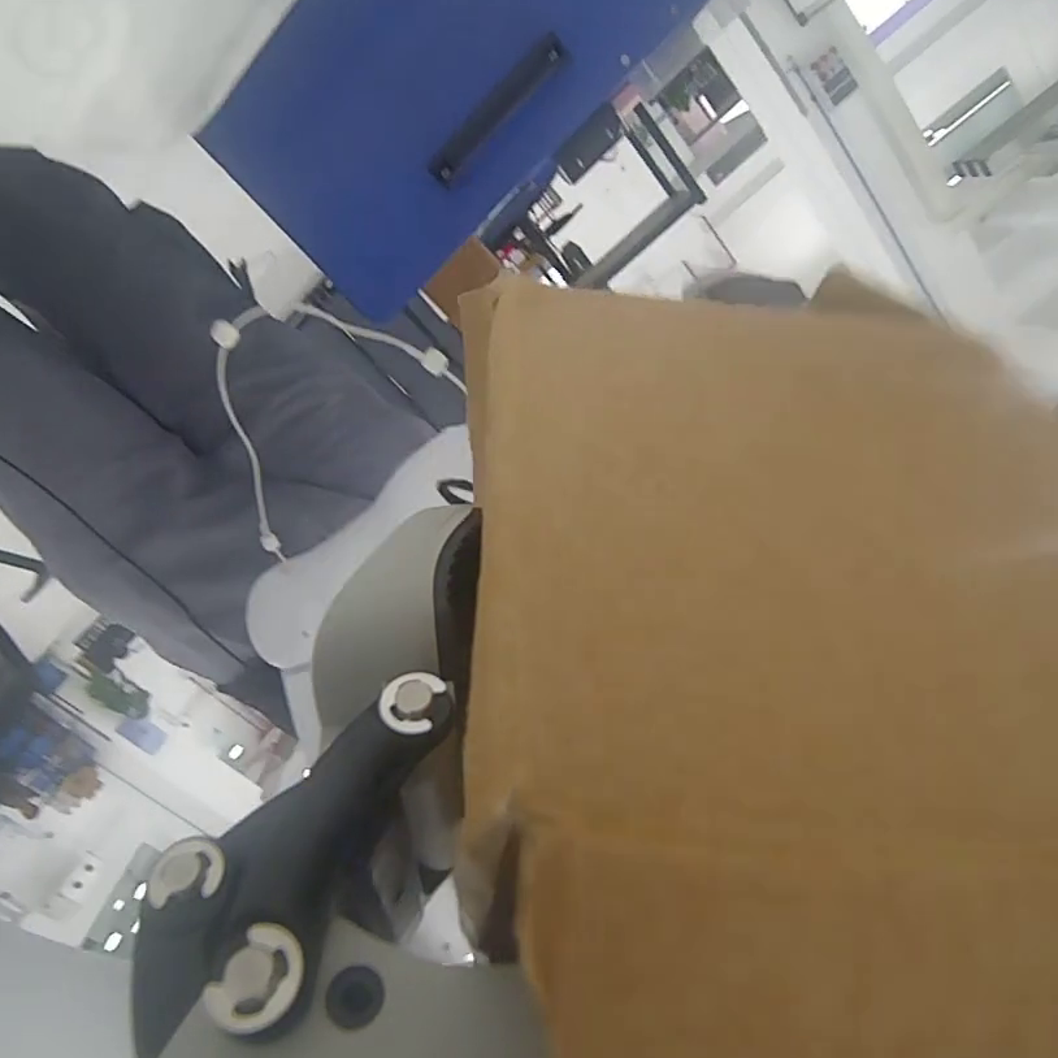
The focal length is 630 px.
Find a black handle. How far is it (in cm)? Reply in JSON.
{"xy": [546, 55], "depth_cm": 46.3}
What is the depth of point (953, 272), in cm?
493.9
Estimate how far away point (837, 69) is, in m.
4.647
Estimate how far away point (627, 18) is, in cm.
45.8
